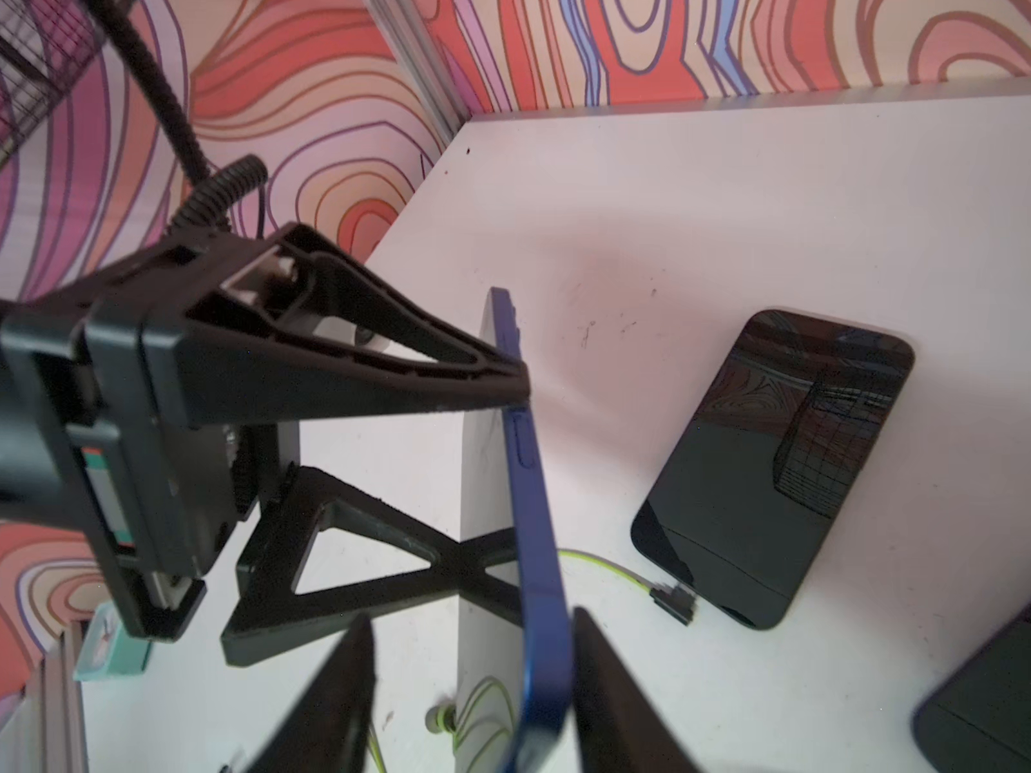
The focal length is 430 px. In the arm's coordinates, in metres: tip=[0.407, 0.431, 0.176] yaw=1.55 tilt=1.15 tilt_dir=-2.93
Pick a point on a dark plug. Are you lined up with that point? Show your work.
Dark plug: pixel (672, 595)
Spot straight below the gripper: (623, 683)
Offset right in the image: about 0.030 m
Offset up in the image: about 0.033 m
Image right, in the arm's axes = (cos(yaw), sin(yaw)) = (cos(1.55), sin(1.55)) = (0.021, 1.000)
Image up, in the arm's axes = (-sin(yaw), cos(yaw)) = (-1.000, 0.021)
Move = offset right * image right + offset up * image up = 0.030 * (0.021, 1.000) + 0.033 * (-1.000, 0.021) = (-0.032, 0.031) m
Target = tip + move = (0.407, 0.431) + (-0.032, 0.031) = (0.375, 0.462) m
Length of the move = sqrt((-0.032)^2 + 0.031^2) = 0.045 m
Lined up (within 0.02 m)? 0.045 >= 0.02, so no
